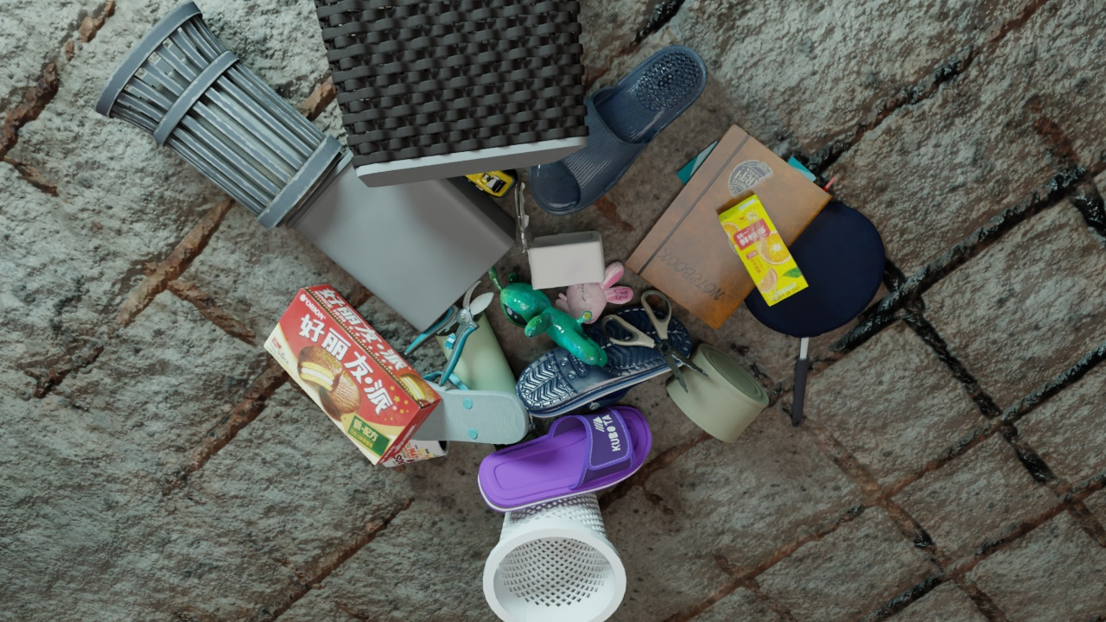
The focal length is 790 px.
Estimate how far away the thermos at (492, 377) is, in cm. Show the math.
Edge pixels: (454, 328), (508, 444)
Physical size across the line of sight ≈ 18.3 cm
Size in the image = √((508 - 454)² + (444 - 328)²) = 128 px
Distance = focal length × physical size / size in the image = 790 × 18.3 / 128 = 112.9 cm
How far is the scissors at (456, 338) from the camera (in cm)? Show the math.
Edge pixels: (403, 353), (479, 281)
Physical size across the line of sight ≈ 13.8 cm
Size in the image = √((479 - 403)² + (353 - 281)²) = 105 px
Distance = focal length × physical size / size in the image = 790 × 13.8 / 105 = 103.8 cm
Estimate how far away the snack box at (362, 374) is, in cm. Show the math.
Edge pixels: (286, 309), (412, 436)
Physical size across the line of sight ≈ 24.2 cm
Size in the image = √((412 - 286)² + (436 - 309)²) = 179 px
Distance = focal length × physical size / size in the image = 790 × 24.2 / 179 = 106.8 cm
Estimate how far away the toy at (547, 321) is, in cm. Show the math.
Edge pixels: (488, 273), (607, 363)
Physical size across the line of sight ≈ 19.6 cm
Size in the image = √((607 - 488)² + (363 - 273)²) = 149 px
Distance = focal length × physical size / size in the image = 790 × 19.6 / 149 = 103.9 cm
